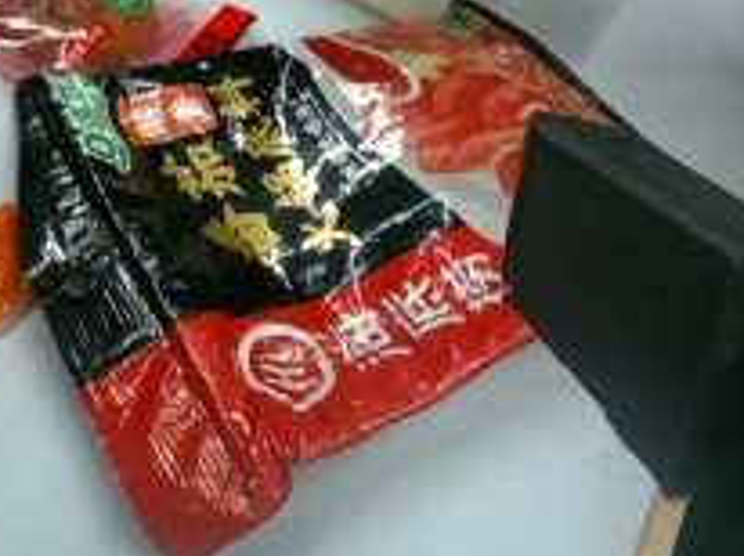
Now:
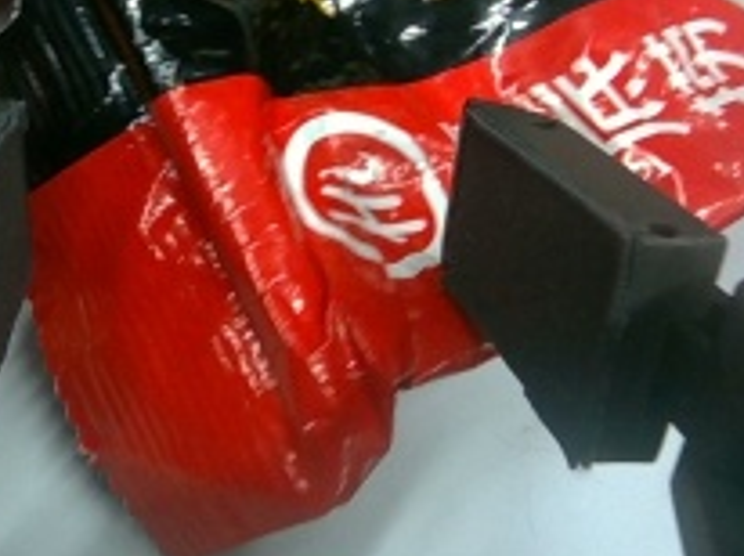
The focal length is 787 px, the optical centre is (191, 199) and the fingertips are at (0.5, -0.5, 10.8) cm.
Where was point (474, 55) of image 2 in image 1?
[348, 284]
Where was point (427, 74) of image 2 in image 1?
[321, 296]
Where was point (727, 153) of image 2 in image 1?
[484, 332]
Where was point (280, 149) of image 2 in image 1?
[235, 348]
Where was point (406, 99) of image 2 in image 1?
[307, 312]
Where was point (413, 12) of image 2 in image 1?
[313, 260]
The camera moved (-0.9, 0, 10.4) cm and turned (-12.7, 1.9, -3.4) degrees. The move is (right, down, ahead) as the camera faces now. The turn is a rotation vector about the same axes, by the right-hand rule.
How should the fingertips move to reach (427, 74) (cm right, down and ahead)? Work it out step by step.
Same point in image 1: (321, 296)
Lens distortion: small
Corrected for the turn = (321, 296) rotated by (12.7, -1.9, 3.4) degrees = (293, 128)
Disparity in x = 293 - 427 = -134 px
Pixels from centre = 293 - 191 = 102 px
Depth = (focal length · move right - pixels from centre · move ahead) / disparity = (787 · (-0.9) - 102 · 10.4) / (-134) = (-708.3 - 1060.8) / (-134) = -1769.1 / (-134) = 13.2 cm
Right of the camera = (x - centre x) · depth / focal length = (427 - 191) · 13.2 / 787 = 4.0 cm
Down from the camera = (y - centre y) · depth / focal length = (74 - 199) · 13.2 / 787 = -2.1 cm
From the fingertips = (right, down, depth) - fingertips = (4.0, -2.1, 13.2) - (0.5, -0.5, 10.8) = (3.5, -1.6, 2.4) cm
Would the fingertips close on that exact spot? no
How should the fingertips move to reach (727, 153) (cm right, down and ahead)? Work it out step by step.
Same point in image 1: (484, 332)
Lens distortion: small
Corrected for the turn = (484, 332) rotated by (12.7, -1.9, 3.4) degrees = (447, 172)
Disparity in x = 447 - 727 = -280 px
Pixels from centre = 447 - 191 = 256 px
Depth = (focal length · move right - pixels from centre · move ahead) / disparity = (787 · (-0.9) - 256 · 10.4) / (-280) = (-708.3 - 2662.4) / (-280) = -3370.7 / (-280) = 12.0 cm
Right of the camera = (x - centre x) · depth / focal length = (727 - 191) · 12.0 / 787 = 8.2 cm
Down from the camera = (y - centre y) · depth / focal length = (153 - 199) · 12.0 / 787 = -0.7 cm
From the fingertips = (right, down, depth) - fingertips = (8.2, -0.7, 12.0) - (0.5, -0.5, 10.8) = (7.7, -0.2, 1.2) cm
Would the fingertips close on that exact spot? no
